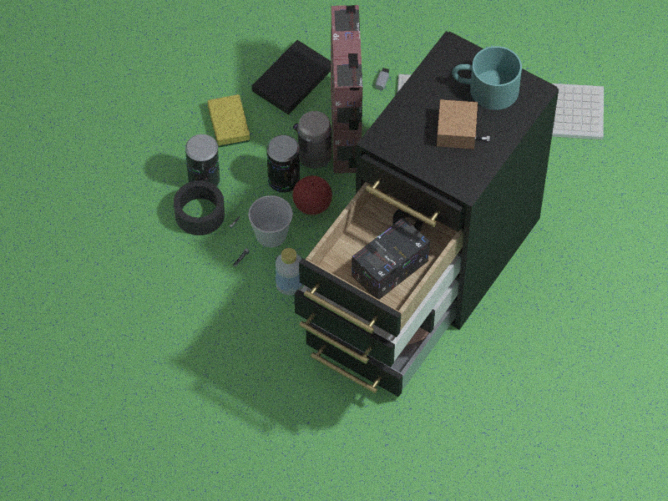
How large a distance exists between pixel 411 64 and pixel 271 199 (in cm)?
49.0

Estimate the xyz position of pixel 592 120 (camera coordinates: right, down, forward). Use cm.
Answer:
(54.0, -27.1, 481.9)

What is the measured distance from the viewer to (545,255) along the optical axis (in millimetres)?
4665

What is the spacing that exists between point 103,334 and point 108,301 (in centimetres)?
7.7

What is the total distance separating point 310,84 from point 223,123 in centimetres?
20.8

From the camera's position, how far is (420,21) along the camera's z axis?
497.6 cm

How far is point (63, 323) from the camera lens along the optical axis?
15.017 ft

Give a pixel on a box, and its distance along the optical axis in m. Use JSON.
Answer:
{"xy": [390, 258], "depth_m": 4.249}

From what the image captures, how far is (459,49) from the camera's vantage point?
14.356 feet

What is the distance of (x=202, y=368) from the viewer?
4.524m

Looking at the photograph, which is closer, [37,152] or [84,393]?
[84,393]

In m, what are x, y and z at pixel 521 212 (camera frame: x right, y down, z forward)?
(0.370, -0.075, 4.545)

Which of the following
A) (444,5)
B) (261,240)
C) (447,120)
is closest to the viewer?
(447,120)

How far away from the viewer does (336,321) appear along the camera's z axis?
429.5 cm

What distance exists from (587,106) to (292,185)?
65.0cm

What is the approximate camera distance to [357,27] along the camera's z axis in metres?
4.588

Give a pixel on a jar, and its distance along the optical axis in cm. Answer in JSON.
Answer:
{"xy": [315, 139], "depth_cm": 468.5}

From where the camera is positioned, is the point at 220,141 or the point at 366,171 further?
the point at 220,141

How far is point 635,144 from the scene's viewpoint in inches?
189.33
